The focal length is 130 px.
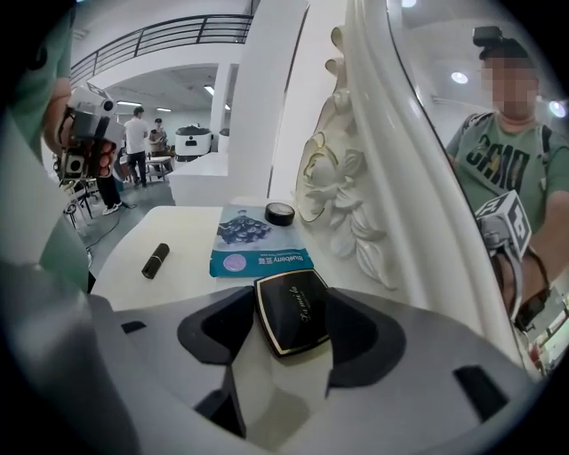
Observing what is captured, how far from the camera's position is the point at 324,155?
14.4cm

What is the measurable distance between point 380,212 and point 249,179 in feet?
2.42

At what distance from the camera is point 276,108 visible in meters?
0.55

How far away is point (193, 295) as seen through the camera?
175 millimetres

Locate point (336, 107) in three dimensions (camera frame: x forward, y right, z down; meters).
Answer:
(0.122, 0.058, -0.138)

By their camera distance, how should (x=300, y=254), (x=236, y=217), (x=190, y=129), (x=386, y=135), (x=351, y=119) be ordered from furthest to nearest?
(x=190, y=129) → (x=236, y=217) → (x=300, y=254) → (x=351, y=119) → (x=386, y=135)

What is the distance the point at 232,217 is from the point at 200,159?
1120 millimetres

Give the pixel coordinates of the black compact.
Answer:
[289, 322]

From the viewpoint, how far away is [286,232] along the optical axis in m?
0.20

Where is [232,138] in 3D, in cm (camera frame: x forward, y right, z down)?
(58.1, -27.5, -43.5)

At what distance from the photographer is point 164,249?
0.673 ft

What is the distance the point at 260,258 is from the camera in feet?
0.49

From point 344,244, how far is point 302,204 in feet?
0.36

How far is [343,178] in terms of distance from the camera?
13.2cm

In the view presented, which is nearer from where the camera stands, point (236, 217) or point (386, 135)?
point (386, 135)

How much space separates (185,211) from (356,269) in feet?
1.43

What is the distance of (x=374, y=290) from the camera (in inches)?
3.64
